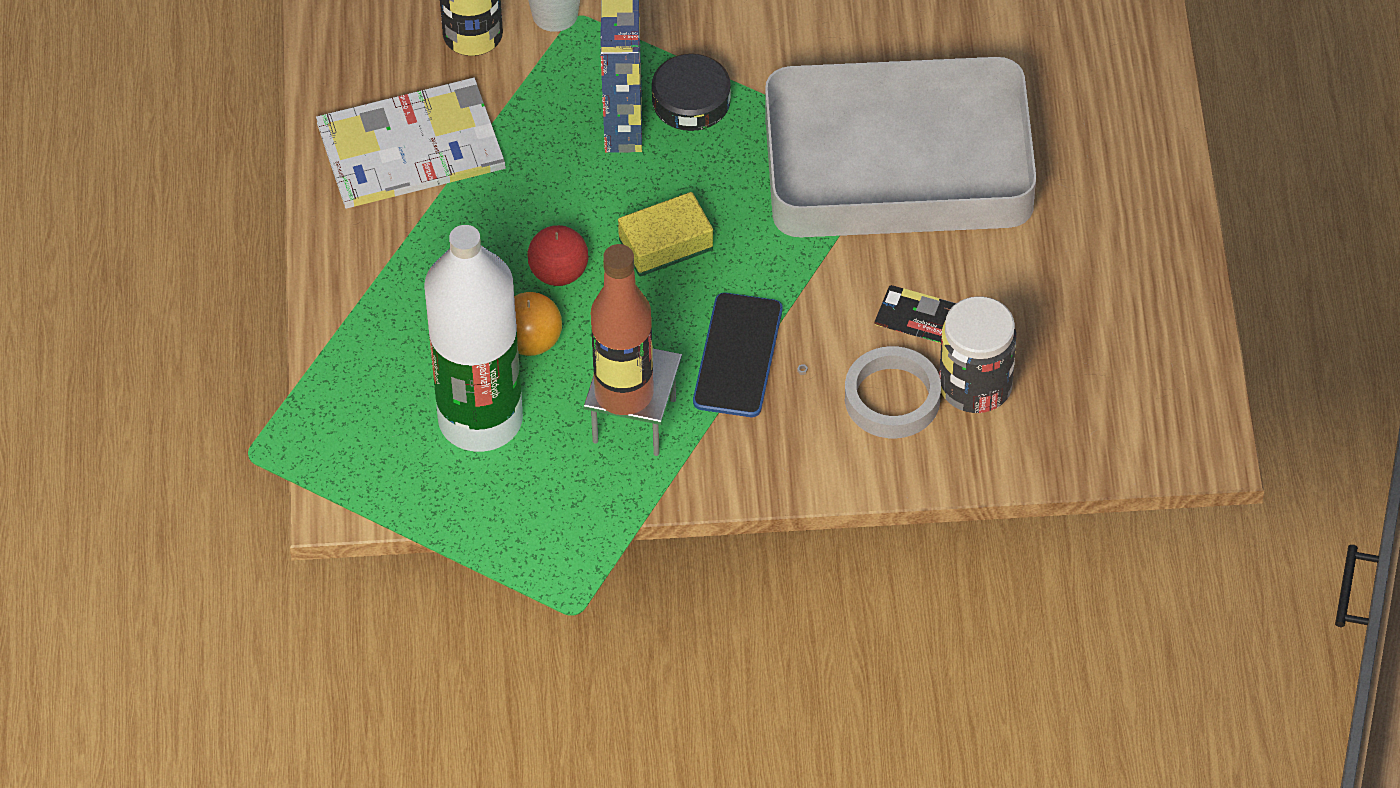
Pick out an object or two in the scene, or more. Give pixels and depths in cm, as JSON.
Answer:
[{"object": "sponge", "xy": [666, 233], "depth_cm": 480.9}, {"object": "card", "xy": [913, 313], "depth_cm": 479.5}]

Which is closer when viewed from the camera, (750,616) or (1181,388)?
(1181,388)

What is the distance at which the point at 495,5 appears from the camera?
4.947 m

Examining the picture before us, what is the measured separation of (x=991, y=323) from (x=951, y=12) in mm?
512

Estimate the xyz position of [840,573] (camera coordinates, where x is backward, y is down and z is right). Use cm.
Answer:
(-542.4, 21.3, 16.7)

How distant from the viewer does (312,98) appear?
4.967m

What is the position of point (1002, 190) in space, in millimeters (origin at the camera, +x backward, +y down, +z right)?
(-4880, -217, 323)

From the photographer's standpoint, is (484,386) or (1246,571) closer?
(484,386)

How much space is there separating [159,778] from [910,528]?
3.076 feet

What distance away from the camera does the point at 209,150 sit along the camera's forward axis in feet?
19.003

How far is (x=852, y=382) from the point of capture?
471.8cm

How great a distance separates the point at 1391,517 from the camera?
505.7 centimetres

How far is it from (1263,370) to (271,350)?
3.985 ft

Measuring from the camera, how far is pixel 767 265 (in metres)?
4.831

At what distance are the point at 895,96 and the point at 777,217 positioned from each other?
0.217 metres

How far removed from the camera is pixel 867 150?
193.40 inches

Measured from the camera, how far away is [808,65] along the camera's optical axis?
4917 millimetres

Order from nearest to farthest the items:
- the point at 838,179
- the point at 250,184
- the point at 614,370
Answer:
the point at 614,370 < the point at 838,179 < the point at 250,184
